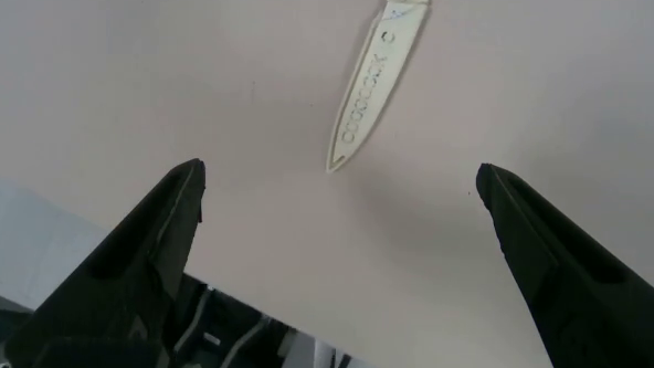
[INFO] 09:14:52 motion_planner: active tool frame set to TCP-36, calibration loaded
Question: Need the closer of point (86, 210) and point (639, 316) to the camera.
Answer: Point (639, 316)

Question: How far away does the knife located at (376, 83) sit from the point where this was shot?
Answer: ~0.214 m

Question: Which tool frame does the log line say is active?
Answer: TCP-36

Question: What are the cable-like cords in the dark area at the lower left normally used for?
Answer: Carrying power or data

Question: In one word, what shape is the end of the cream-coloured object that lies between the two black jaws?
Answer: Pointed

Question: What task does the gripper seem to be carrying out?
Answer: It seems to be reaching for a pale, blade-like item on a flat surface.

